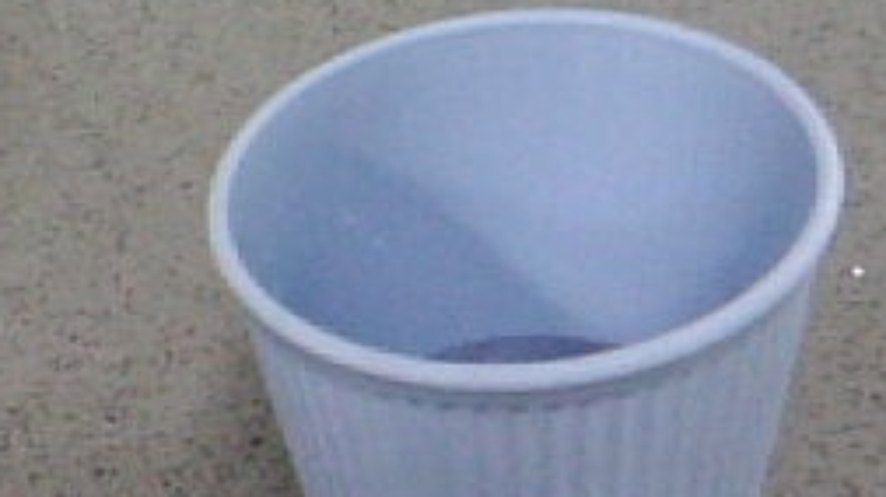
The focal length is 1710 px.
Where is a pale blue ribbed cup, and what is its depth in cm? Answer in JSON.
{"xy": [586, 201], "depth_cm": 26.6}
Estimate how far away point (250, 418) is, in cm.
36.2
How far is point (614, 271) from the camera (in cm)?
27.0
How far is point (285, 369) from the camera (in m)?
0.222
